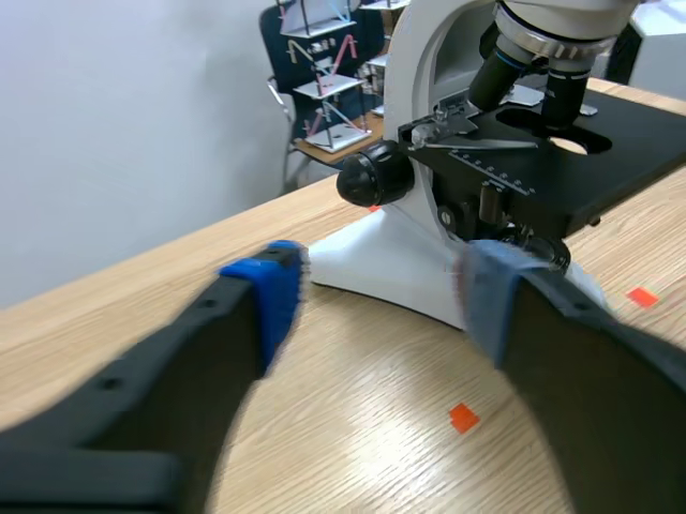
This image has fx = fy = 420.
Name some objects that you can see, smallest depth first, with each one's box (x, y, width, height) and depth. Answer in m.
white microscope: [310, 0, 376, 329]; 0.274 m
orange square sticker: [450, 404, 30, 30]; 0.324 m
orange square sticker: [628, 287, 31, 21]; 0.390 m
dark blue chair: [259, 5, 127, 157]; 1.330 m

